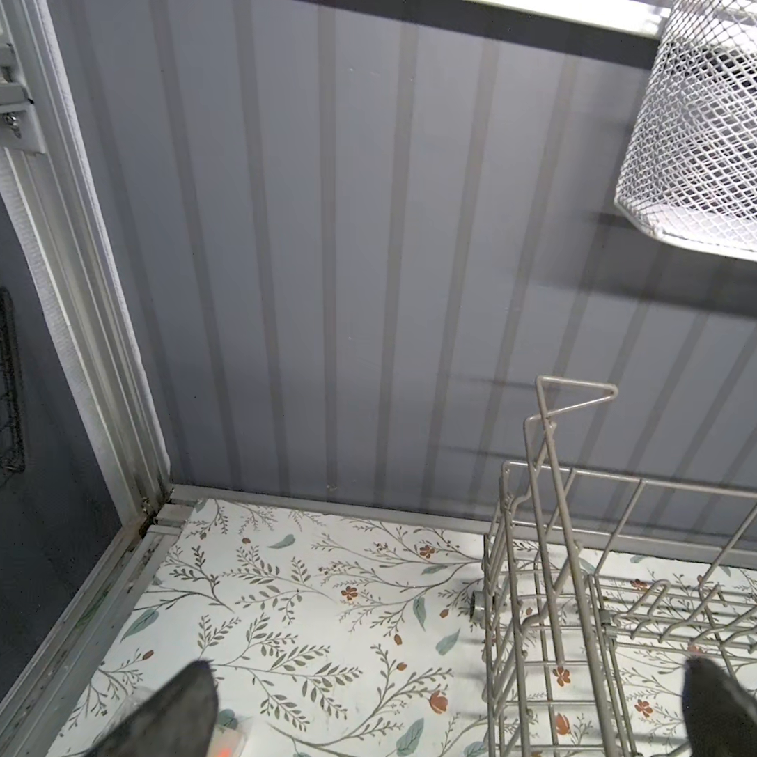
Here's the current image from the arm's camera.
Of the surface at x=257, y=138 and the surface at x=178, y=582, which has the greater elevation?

The surface at x=257, y=138.

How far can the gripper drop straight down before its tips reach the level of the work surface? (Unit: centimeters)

32.0 centimeters.

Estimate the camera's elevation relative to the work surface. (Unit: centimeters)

41.6 centimeters.

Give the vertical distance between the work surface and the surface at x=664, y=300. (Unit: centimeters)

27.0 centimeters.

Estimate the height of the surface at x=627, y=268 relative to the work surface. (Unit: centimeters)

29.1 centimeters.

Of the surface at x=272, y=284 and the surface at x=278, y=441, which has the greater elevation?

The surface at x=272, y=284.

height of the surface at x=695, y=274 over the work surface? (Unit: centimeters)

29.5 centimeters.

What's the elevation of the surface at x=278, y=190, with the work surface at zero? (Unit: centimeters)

30.8 centimeters.

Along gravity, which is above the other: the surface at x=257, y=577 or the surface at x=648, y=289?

The surface at x=648, y=289.

